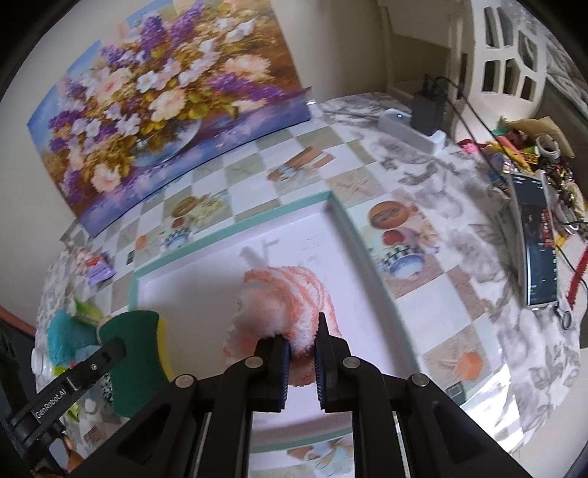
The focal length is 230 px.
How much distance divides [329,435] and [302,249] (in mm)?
189

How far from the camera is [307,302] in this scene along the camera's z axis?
0.10 m

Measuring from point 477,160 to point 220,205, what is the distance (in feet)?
1.40

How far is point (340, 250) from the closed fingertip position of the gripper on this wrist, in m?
0.13

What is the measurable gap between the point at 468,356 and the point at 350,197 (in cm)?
23.0

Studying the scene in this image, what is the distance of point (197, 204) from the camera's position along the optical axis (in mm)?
328

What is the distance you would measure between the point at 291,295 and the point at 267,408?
0.05 metres

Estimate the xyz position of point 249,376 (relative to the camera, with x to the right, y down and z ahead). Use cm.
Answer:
(-1.7, 4.0, 6.8)

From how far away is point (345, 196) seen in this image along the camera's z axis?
0.28 meters

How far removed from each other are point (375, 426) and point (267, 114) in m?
0.45

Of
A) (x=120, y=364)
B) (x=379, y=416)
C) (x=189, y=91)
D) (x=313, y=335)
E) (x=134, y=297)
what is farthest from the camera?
(x=189, y=91)

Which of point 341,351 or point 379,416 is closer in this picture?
point 379,416

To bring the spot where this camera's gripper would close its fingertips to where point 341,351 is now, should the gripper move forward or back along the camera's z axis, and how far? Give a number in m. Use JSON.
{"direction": "back", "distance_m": 0.045}

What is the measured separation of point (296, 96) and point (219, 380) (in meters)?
0.44

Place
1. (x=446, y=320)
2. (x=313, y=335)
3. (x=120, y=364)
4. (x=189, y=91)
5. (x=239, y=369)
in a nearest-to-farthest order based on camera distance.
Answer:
(x=239, y=369) < (x=313, y=335) < (x=120, y=364) < (x=446, y=320) < (x=189, y=91)

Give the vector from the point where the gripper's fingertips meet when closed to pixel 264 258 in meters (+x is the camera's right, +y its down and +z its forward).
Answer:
(-0.039, -0.037, 0.124)

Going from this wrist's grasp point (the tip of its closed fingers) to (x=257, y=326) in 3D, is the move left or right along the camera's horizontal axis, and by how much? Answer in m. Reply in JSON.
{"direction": "left", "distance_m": 0.019}

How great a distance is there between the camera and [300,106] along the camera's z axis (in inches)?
14.04

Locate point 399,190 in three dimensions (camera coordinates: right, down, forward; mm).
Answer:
(132, -89, 262)

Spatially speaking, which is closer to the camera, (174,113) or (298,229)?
(298,229)

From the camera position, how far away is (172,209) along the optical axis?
34.0cm

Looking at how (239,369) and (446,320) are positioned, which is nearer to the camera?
(239,369)

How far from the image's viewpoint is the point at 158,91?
261mm

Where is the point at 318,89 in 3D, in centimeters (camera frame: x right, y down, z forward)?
(4.5, -38.3, 40.1)

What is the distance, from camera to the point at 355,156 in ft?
1.00

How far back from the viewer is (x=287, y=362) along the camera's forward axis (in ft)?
0.27

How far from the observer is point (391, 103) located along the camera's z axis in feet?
1.23
